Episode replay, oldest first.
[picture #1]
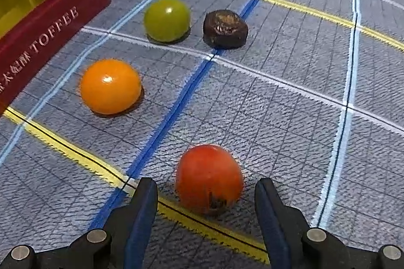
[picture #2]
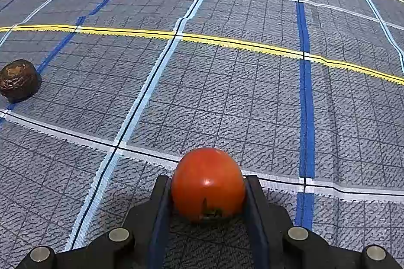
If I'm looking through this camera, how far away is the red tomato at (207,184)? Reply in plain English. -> The image puts the red tomato at (207,184) at a depth of 0.100 meters.
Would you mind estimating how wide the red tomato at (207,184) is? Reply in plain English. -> Side to side, the width of the red tomato at (207,184) is about 0.030 meters.
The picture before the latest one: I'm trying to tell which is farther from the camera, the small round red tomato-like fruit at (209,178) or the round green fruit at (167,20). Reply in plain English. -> From the camera's viewpoint, the farther of the small round red tomato-like fruit at (209,178) and the round green fruit at (167,20) is the round green fruit.
